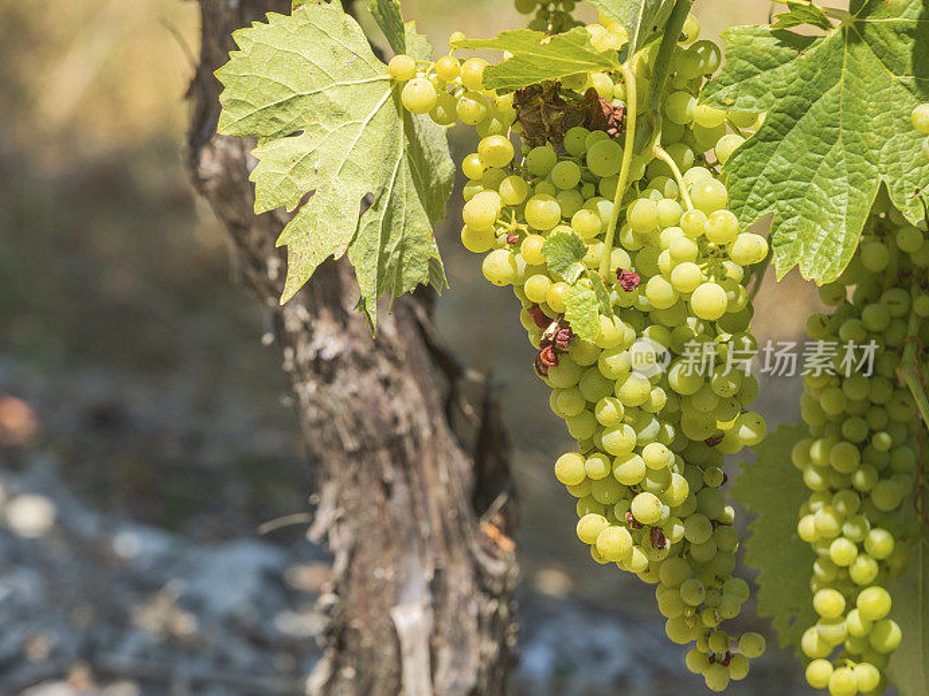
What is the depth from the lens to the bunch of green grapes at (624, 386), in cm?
120.2
